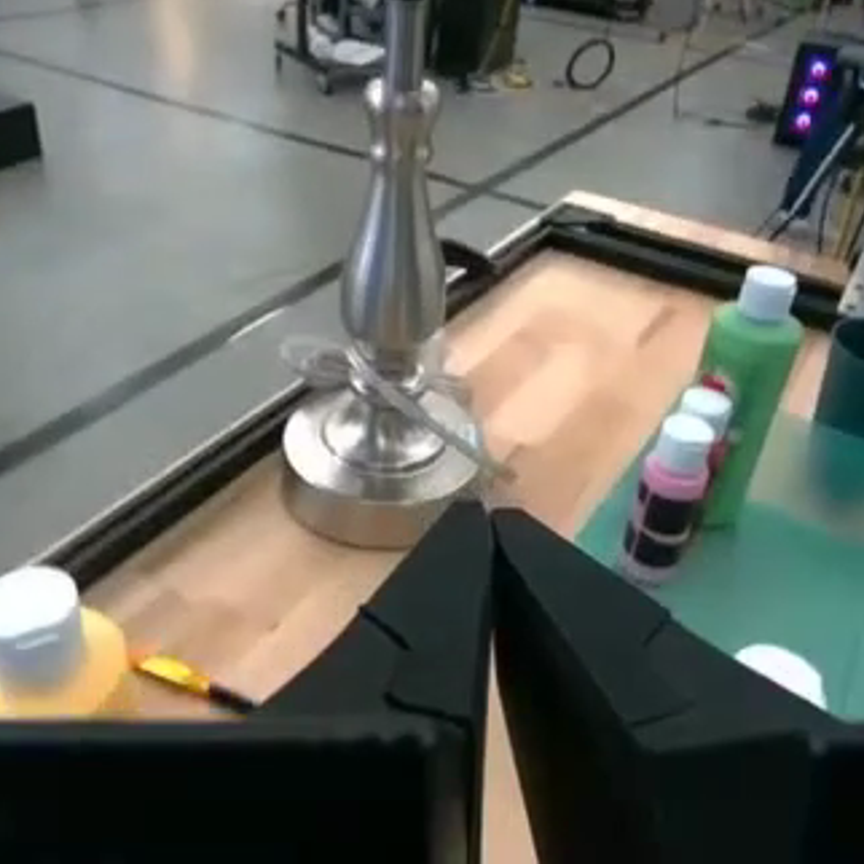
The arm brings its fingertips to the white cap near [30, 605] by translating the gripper 11.6 cm left, 8.3 cm down and 10.9 cm forward.
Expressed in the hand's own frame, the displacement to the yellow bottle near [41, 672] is 11.3 cm left, 10.0 cm down and 10.2 cm forward.
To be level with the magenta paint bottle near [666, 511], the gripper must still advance 29.6 cm.
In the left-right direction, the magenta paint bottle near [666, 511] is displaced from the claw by 11.9 cm right.
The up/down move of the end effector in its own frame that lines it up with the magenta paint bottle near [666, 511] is 15.2 cm down.
